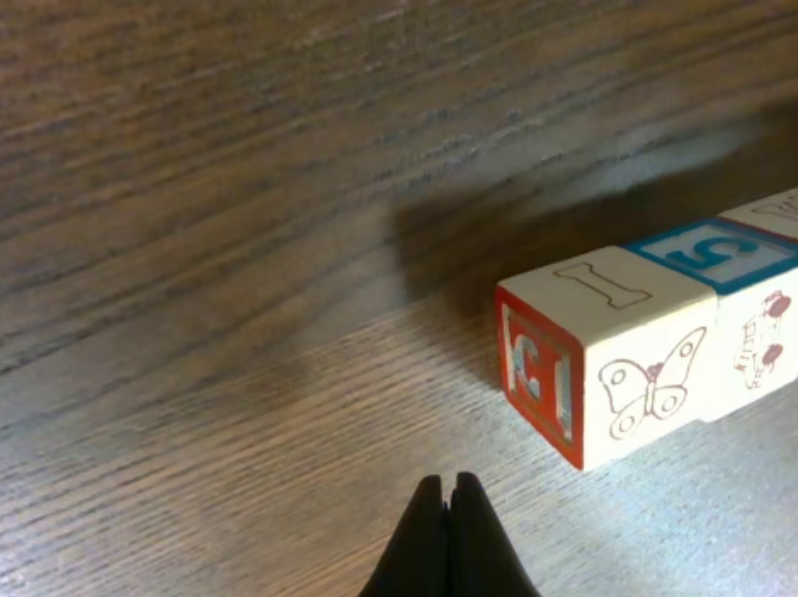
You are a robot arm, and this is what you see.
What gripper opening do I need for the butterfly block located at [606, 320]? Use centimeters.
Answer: 4.4
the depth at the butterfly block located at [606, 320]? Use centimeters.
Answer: 9.5
